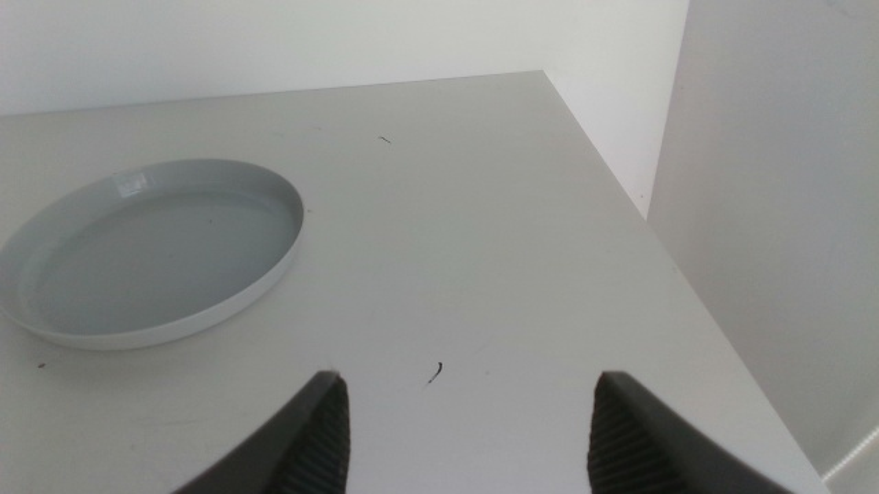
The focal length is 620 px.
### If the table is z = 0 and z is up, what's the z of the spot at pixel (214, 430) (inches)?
Its height is 0.0 inches.

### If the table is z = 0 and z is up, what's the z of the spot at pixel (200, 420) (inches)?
It's 0.0 inches up.

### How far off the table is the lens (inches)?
It's 9.8 inches up.

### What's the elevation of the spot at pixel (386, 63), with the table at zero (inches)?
It's 0.9 inches up.

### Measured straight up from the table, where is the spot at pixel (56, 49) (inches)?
Its height is 2.2 inches.

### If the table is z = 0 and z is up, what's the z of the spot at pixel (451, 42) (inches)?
Its height is 1.5 inches.

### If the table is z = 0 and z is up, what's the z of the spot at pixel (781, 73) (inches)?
Its height is 1.8 inches.

